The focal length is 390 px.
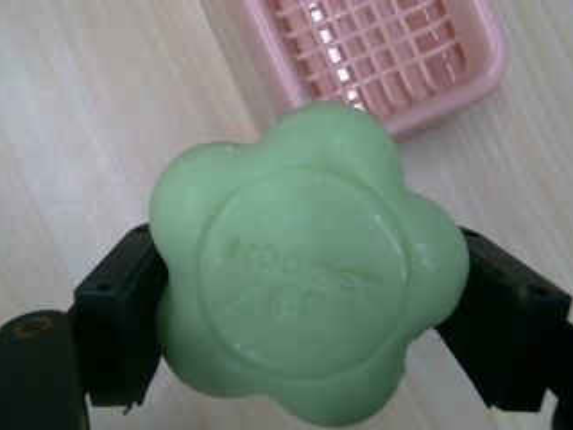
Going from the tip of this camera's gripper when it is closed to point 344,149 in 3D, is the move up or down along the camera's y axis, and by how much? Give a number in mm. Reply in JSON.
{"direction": "up", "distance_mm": 20}

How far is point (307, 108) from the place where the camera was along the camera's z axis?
7.3cm

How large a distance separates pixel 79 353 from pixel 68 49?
157mm

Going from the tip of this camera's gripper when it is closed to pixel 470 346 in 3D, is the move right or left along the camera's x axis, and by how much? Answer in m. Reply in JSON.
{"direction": "right", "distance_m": 0.036}

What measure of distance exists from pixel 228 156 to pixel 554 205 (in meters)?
0.17

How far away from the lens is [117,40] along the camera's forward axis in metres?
0.17

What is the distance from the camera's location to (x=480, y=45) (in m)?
0.15

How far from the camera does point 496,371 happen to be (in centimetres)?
7.3

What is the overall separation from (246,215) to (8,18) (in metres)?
0.18

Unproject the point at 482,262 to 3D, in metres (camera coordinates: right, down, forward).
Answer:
(0.039, 0.009, 0.080)

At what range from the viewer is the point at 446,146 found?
17.9 cm

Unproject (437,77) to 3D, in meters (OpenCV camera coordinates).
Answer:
(0.060, -0.054, 0.158)

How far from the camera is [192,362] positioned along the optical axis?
74mm

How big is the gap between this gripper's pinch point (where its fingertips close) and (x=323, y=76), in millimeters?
81

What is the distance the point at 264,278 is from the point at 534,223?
16.1 cm

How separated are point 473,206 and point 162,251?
0.15m

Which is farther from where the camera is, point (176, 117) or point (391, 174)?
point (176, 117)

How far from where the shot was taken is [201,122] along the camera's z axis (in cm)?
17.1

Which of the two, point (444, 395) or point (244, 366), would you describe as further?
point (444, 395)

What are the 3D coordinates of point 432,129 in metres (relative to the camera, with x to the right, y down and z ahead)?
(0.065, -0.038, 0.178)

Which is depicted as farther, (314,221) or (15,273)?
(15,273)

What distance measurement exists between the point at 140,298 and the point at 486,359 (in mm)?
66

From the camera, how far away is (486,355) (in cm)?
7.7

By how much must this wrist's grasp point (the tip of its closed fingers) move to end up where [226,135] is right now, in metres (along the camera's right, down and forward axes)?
(-0.028, -0.044, 0.059)

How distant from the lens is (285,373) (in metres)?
0.07
